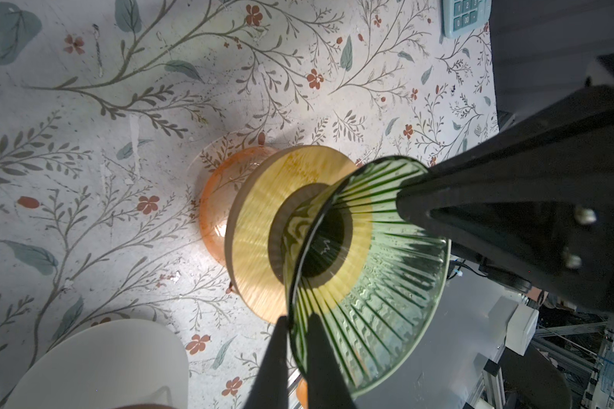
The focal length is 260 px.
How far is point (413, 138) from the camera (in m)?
0.358
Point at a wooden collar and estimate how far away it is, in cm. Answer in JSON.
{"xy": [256, 239], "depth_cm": 13.2}
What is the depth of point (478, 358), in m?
0.606
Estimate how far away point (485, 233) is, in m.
0.116
